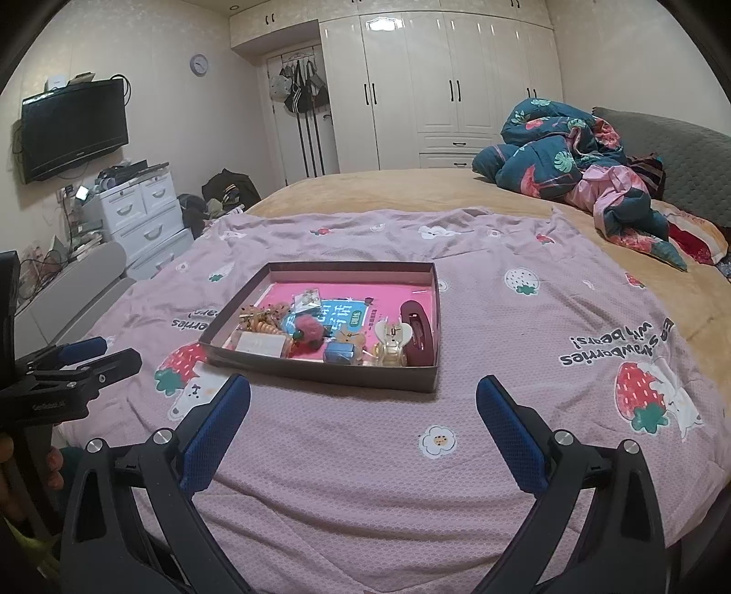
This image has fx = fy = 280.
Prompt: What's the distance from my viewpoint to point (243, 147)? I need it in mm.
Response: ~2510 mm

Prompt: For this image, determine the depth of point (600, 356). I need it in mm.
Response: ~259 mm

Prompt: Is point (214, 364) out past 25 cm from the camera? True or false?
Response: True

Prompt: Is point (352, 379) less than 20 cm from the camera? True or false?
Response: False

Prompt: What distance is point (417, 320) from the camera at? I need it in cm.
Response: ~34.9 cm

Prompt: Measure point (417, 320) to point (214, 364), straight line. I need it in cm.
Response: ~27.9 cm

